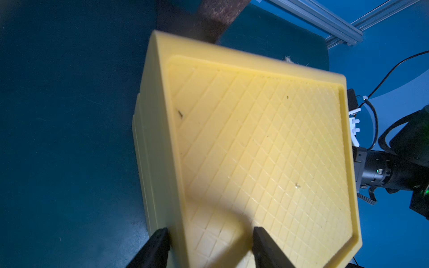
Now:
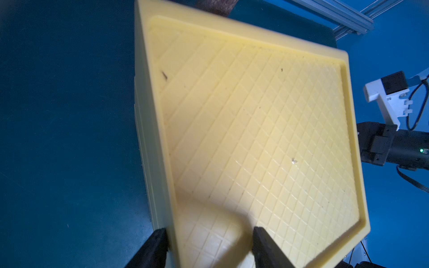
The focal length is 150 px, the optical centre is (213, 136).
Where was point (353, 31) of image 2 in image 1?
[344, 42]
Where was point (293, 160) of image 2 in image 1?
[296, 185]
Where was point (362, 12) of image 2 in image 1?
[353, 24]
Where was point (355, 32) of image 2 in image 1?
[346, 43]
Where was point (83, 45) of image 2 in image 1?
[78, 49]
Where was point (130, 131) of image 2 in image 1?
[127, 139]
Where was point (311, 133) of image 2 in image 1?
[312, 154]
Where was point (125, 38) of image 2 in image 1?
[122, 43]
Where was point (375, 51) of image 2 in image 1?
[363, 62]
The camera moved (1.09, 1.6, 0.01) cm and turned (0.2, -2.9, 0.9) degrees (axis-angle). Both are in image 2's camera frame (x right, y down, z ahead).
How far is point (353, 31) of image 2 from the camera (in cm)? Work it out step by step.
Same point in image 1: (344, 42)
Lens distortion: small, but non-square pixels can throw off triangulation
Depth: about 58.4 cm
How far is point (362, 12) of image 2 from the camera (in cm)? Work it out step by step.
Same point in image 1: (353, 24)
Lens distortion: small, but non-square pixels can throw off triangulation
Depth: about 54.5 cm
